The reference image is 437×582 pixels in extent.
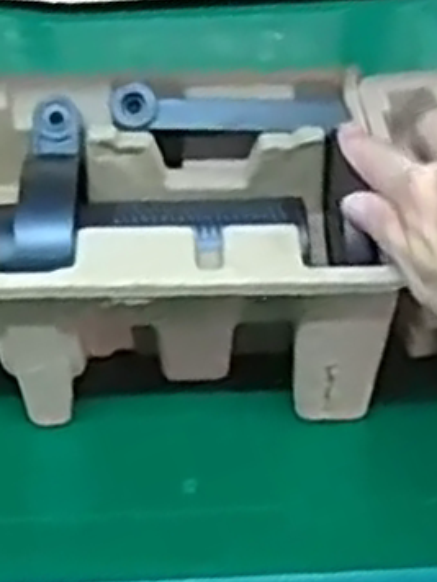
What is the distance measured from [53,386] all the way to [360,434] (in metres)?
0.155

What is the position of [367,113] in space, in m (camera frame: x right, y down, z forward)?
(0.070, -0.083, 0.532)

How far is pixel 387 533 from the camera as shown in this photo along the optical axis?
570 mm

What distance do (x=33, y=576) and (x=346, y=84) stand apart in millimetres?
272

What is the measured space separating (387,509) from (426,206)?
19.9 centimetres

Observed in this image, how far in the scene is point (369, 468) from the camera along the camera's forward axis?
57.0cm

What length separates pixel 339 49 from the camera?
0.760 m

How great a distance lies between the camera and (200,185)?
548 mm

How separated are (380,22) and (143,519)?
0.391 metres

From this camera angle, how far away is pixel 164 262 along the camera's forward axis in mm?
471

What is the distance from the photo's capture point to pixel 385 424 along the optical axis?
1.877 ft

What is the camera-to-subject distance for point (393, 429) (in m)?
0.572

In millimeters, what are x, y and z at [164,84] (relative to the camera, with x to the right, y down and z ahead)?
(-27, -102, 557)

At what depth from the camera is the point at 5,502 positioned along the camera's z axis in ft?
1.812

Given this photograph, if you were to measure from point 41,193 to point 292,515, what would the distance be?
0.200 meters

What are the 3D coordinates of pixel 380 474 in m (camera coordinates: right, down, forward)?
(0.079, 0.089, 0.571)

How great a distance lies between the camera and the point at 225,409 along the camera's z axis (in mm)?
567

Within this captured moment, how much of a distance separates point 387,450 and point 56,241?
0.650 ft
